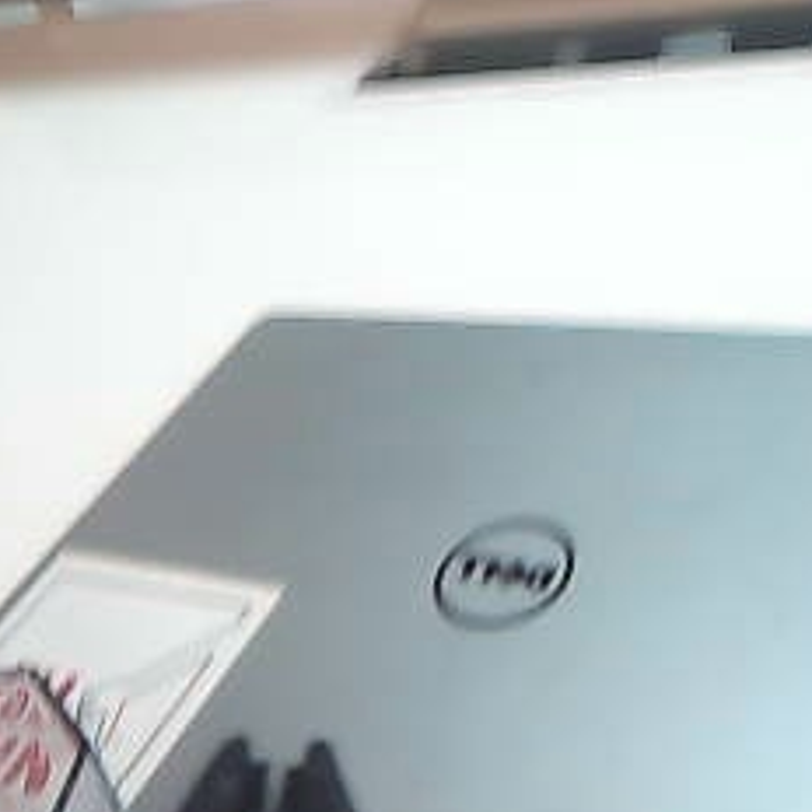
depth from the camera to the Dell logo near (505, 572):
44cm
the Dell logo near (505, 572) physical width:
4cm
